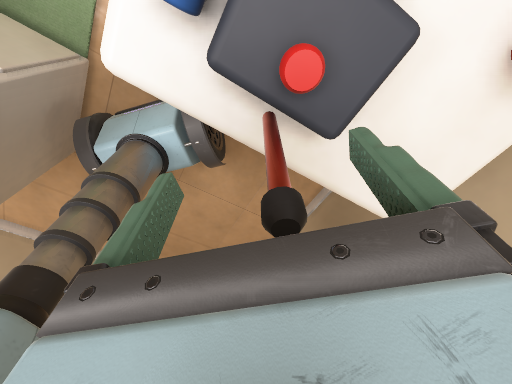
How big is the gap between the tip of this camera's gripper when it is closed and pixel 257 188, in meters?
1.308

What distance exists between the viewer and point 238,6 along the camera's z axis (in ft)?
0.711

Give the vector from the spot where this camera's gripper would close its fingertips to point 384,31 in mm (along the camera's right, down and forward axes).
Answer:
(121, -136, 76)

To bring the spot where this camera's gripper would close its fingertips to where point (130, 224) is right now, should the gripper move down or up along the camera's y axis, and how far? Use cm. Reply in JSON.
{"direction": "down", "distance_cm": 3.3}

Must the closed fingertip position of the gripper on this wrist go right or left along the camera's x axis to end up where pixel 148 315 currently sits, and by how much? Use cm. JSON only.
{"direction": "left", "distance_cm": 2.8}

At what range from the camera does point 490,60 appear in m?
0.304

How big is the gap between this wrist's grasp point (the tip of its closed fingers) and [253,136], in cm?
22.0

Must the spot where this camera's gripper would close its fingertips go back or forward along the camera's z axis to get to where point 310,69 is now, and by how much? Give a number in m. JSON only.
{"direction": "forward", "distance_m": 0.075}

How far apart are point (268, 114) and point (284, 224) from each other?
0.171 metres

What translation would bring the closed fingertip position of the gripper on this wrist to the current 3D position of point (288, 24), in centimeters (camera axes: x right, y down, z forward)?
(2.9, -14.0, 7.2)

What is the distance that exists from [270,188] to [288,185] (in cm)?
1.1

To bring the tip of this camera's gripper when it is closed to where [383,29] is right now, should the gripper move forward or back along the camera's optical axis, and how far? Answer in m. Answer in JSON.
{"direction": "forward", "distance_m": 0.075}

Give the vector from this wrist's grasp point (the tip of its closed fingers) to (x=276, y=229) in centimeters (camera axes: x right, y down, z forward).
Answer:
(0.9, 3.7, -2.5)

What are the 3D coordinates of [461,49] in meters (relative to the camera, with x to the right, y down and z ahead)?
(0.256, -0.177, 0.297)

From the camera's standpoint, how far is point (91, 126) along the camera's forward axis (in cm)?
97.7

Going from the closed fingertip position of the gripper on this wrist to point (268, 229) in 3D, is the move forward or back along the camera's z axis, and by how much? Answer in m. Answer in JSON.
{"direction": "back", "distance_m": 0.023}

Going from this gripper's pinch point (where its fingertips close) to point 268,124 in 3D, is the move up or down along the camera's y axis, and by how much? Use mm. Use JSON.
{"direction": "up", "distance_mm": 50}

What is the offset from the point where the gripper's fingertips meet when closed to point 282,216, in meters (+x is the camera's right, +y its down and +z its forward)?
(0.012, 0.029, -0.029)

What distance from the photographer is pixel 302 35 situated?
0.229 m
